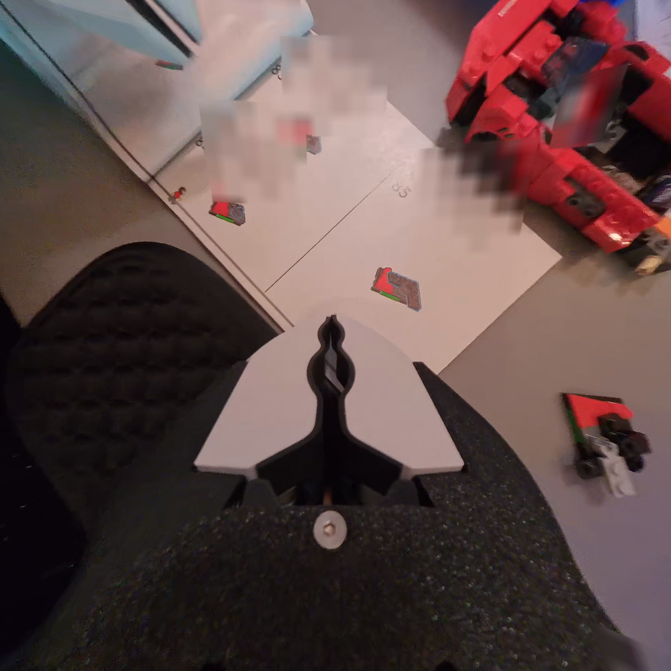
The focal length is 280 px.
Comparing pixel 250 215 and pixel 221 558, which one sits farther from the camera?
pixel 250 215

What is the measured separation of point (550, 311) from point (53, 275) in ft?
0.885

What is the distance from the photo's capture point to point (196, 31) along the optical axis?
11.6cm

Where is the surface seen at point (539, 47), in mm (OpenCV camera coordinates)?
(88, -125, 122)

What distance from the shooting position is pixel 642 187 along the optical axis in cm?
13.6

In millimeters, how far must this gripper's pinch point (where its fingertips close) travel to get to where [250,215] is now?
73

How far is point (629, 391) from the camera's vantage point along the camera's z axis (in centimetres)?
13.6

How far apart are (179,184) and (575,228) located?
213 millimetres

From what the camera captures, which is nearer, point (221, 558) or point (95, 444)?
point (221, 558)

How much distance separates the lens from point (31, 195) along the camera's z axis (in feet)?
0.540

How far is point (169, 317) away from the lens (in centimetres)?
13.5

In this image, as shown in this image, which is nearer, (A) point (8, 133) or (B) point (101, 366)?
(B) point (101, 366)

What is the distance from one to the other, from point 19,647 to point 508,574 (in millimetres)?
257

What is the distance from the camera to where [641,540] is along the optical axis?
0.130 metres

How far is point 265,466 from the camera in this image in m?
0.064

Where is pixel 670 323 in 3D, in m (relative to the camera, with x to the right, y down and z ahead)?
(0.163, -0.006, 0.137)

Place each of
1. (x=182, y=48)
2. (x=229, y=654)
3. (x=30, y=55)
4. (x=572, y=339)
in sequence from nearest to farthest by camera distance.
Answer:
1. (x=229, y=654)
2. (x=182, y=48)
3. (x=572, y=339)
4. (x=30, y=55)

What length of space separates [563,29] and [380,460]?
197 millimetres

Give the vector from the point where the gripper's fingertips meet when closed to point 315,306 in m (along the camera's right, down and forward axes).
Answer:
(-0.009, -0.006, 0.005)

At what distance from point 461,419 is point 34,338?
0.196 metres

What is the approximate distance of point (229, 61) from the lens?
161 millimetres

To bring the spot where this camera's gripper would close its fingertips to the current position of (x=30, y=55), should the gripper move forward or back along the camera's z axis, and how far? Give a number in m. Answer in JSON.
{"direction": "forward", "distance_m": 0.023}

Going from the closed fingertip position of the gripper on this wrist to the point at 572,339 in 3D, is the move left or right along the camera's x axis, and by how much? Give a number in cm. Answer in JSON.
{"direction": "right", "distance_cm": 11.9}

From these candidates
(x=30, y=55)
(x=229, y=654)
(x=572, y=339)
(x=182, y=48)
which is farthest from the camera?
(x=30, y=55)

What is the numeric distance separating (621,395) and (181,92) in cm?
28.3

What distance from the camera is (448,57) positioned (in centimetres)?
15.4

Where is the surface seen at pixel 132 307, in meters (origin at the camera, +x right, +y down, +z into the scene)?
(-0.099, -0.014, 0.137)
